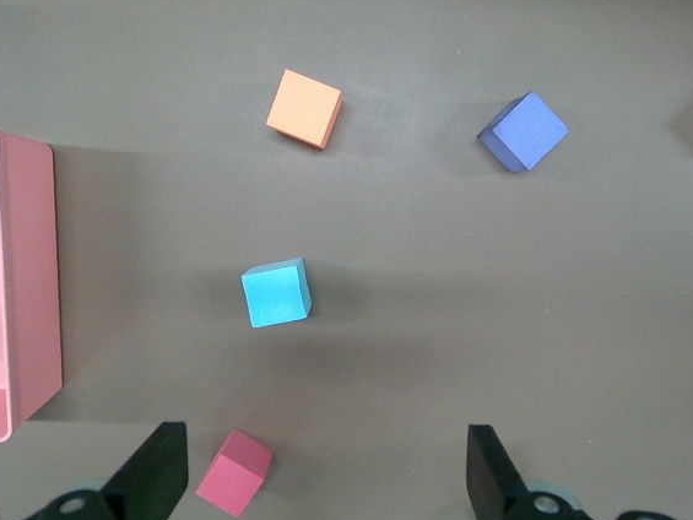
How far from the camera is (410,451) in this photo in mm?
609

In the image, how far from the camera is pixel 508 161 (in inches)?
20.61

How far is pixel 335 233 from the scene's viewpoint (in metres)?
0.566

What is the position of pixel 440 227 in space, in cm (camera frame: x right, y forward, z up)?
(11.3, 56.4, 3.9)

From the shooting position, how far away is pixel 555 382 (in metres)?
0.593

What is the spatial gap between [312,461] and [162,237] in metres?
0.338

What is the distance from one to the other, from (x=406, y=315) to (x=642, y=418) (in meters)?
0.337

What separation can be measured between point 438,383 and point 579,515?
1.659 feet

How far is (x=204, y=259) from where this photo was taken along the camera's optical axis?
22.55 inches

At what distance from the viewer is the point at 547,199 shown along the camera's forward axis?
55.7 centimetres

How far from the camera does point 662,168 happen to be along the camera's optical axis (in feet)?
1.802

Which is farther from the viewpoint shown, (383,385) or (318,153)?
(383,385)

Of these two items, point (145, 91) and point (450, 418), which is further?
point (450, 418)

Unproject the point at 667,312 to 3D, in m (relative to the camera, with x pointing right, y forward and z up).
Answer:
(0.401, 0.577, -0.065)

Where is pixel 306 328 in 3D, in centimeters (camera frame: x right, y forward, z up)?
(-4.9, 58.5, -8.3)

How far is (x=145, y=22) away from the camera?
53.1 cm

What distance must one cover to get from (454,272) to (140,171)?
1.277 ft

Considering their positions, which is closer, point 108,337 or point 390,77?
point 390,77

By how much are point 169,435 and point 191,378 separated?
48.6 cm

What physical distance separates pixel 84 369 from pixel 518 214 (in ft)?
1.855

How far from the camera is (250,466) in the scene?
56.0 centimetres
